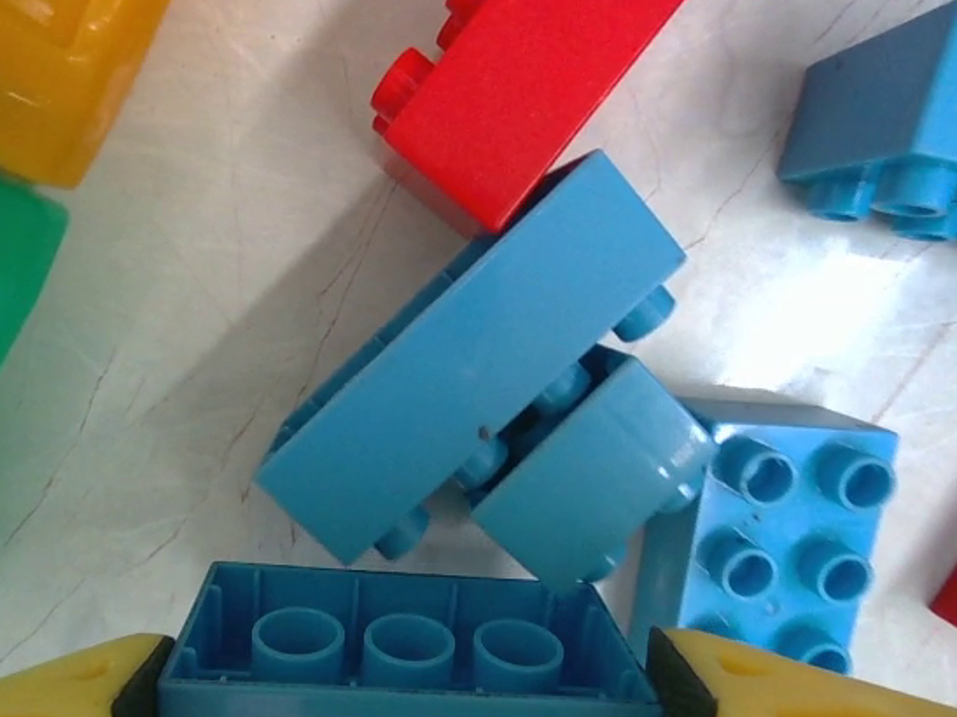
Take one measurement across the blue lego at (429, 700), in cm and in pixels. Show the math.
Actual span ≈ 5.9 cm
Edges: (159, 688), (661, 712)
Apparent span = √((661 − 159)² + (712 − 688)²) = 503 px
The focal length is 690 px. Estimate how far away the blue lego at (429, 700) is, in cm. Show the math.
Distance = focal length × actual span / apparent span = 690 × 5.9 / 503 = 8.1 cm
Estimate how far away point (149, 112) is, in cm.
11.2
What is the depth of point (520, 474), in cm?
9.5
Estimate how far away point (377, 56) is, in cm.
11.2
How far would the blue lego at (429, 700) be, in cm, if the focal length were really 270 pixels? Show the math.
Distance = focal length × actual span / apparent span = 270 × 5.9 / 503 = 3.2 cm
